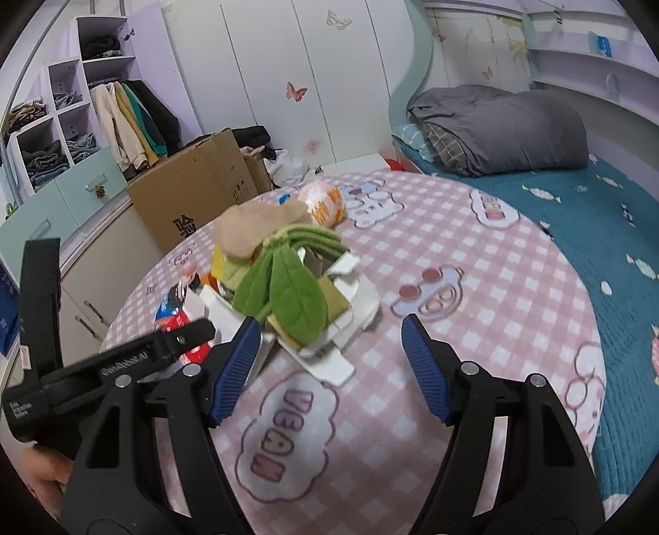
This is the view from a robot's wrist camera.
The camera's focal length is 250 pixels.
how far away is the grey duvet located at (502, 127) from the camera in this shot
a: 73 cm b: 107 cm c: 34 cm d: 50 cm
a
Tell me which of the surface at (257, 165) and the cardboard box located at (193, 185) sits nearer to the lens.
a: the surface at (257, 165) b: the cardboard box located at (193, 185)
b
Pick the nearer of the surface at (467, 270) and the surface at (331, 121).
a: the surface at (331, 121) b: the surface at (467, 270)
b
